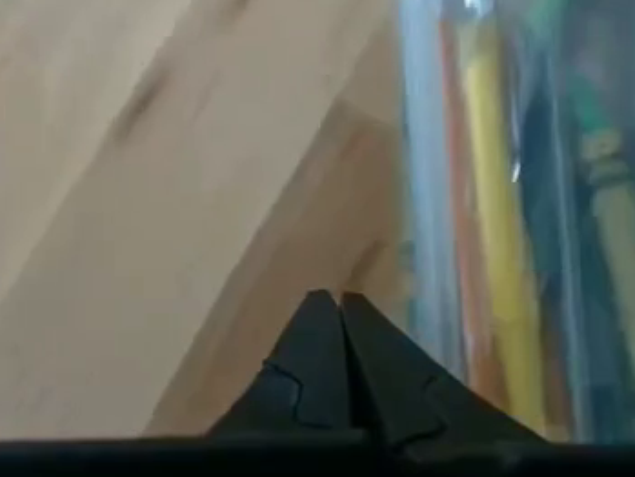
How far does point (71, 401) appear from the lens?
0.132 metres

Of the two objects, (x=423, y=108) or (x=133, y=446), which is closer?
(x=133, y=446)

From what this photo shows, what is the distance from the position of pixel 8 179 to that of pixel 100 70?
35 millimetres

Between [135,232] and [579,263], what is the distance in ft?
0.344

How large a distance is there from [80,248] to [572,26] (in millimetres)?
131

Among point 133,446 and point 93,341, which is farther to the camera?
point 93,341

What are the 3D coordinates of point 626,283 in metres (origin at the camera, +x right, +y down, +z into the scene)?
(0.072, 0.010, 0.140)

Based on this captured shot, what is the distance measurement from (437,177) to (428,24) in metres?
0.038

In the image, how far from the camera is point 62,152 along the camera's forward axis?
0.141m

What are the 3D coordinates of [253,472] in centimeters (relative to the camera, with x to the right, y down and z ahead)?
(-0.4, 1.4, 3.4)

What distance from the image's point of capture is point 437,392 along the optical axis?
7.0 centimetres

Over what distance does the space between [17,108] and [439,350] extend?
0.118m

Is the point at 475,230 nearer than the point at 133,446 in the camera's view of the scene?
No

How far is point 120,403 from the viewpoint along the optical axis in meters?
0.133

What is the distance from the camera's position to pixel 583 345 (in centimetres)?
13.8

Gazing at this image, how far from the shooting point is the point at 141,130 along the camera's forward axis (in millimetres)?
141

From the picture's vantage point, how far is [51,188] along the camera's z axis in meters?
0.140

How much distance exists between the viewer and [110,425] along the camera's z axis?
13.2 centimetres

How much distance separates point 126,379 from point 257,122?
67 millimetres

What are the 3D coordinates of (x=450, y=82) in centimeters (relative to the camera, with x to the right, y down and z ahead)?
(3.2, -3.8, 14.2)

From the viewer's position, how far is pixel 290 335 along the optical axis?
8.6cm
